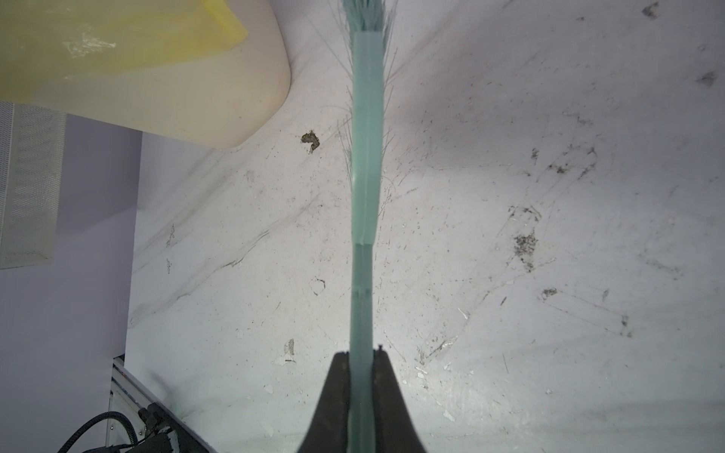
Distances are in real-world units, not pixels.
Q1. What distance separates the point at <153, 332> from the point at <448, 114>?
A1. Approx. 64.3 centimetres

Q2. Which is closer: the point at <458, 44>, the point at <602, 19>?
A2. The point at <602, 19>

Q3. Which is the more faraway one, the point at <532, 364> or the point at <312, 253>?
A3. The point at <312, 253>

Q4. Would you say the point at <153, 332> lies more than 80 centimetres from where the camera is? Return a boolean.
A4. False

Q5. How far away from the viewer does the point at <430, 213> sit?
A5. Approx. 24.2 centimetres

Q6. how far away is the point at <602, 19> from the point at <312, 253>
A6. Approx. 31.9 centimetres

